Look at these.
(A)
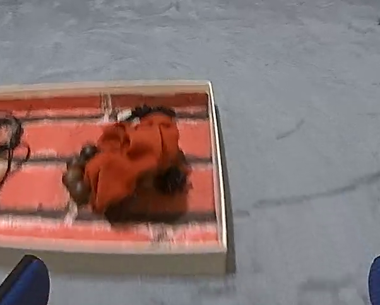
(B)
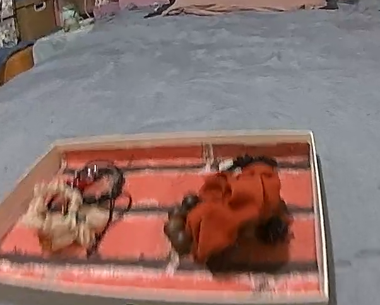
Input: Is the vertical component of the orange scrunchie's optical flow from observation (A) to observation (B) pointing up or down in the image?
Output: Down.
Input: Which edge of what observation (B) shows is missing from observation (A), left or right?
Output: Left.
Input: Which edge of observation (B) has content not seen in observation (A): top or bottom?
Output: Top.
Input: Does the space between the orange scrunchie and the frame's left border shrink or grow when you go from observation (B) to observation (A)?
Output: Shrink.
